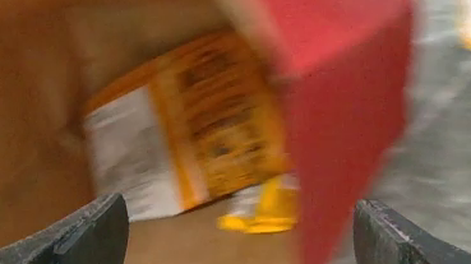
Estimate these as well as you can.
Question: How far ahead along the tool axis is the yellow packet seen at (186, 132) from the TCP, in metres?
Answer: 0.187 m

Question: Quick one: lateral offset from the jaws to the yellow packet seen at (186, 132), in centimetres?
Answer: 5.7 cm to the left

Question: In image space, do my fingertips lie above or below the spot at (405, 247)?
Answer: above

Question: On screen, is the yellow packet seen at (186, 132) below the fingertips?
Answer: no

